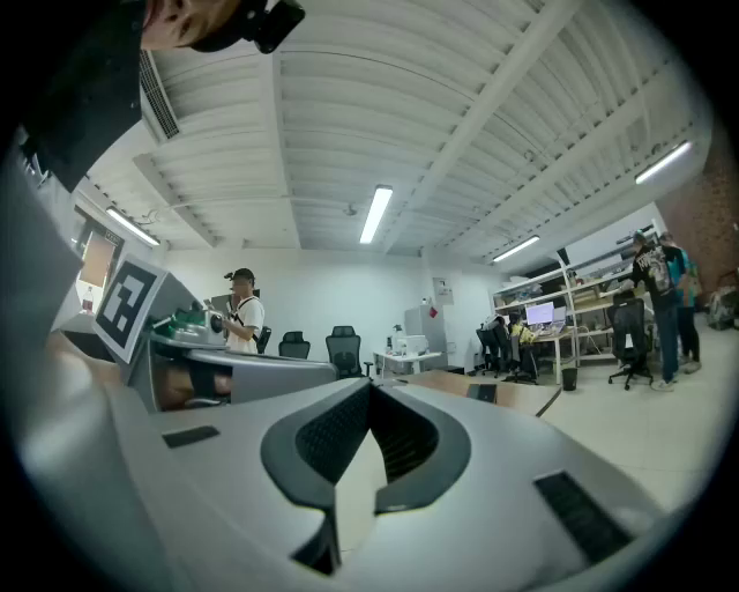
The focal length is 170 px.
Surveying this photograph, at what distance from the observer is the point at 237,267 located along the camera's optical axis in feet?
8.98

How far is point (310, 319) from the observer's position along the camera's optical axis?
2848 mm

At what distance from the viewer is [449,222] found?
2827 mm

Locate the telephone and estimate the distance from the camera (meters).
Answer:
(482,393), 0.549 meters

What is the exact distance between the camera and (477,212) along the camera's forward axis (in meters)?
2.49

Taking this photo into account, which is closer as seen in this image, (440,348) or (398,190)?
(398,190)

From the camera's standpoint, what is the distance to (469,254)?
405.4 centimetres

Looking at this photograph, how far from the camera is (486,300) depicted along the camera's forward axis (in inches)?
149.47

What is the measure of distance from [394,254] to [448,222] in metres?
1.25

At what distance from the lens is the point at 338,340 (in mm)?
2402

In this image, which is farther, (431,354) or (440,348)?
(440,348)

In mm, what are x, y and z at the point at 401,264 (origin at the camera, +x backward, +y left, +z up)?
(-3536, -630, 587)

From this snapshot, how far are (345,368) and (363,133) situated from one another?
275.7 cm

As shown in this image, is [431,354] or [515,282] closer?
[431,354]

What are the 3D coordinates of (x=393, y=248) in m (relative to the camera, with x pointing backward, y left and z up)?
(-3.655, -0.481, 0.959)

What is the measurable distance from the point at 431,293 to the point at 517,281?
2713 mm

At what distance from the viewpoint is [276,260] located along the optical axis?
2.96m

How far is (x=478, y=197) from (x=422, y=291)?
201.0 cm
